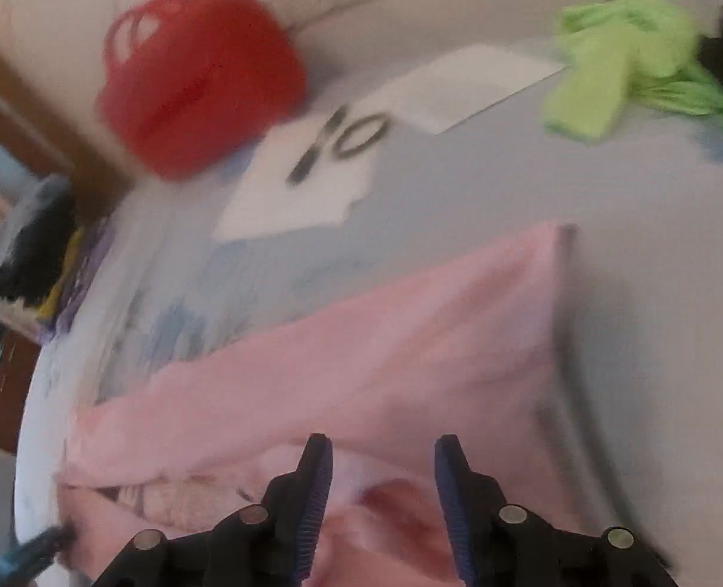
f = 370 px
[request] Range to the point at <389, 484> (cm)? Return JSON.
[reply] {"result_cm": 14.4}
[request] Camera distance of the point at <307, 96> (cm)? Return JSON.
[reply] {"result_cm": 48.5}
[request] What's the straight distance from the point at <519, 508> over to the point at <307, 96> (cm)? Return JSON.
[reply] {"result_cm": 55.7}
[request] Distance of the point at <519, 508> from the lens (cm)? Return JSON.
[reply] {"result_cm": 6.7}
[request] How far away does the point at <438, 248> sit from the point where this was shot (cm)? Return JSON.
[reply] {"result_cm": 23.3}
